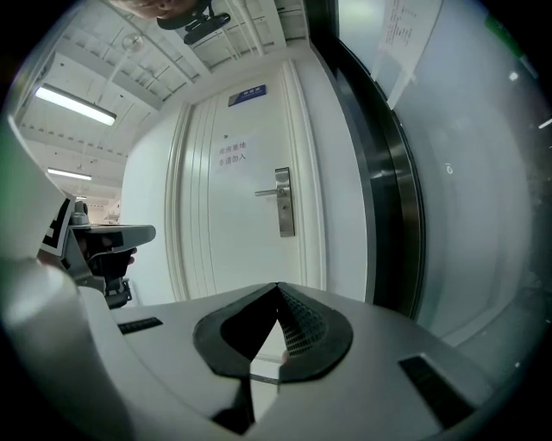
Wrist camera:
depth from camera for the spot at pixel <253, 111>
A rough figure will do. approx. 68 centimeters
How much distance separates the camera from the spot at pixel <197, 132>? A rough figure will do. approx. 81 centimeters
Kindly provide the distance between the spot at pixel <197, 132> and the spot at pixel <348, 221>. A rough figure will do. approx. 118 centimeters
Which one is less deep in the scene, the spot at pixel <248, 147> or the spot at pixel <383, 189>? the spot at pixel <383, 189>
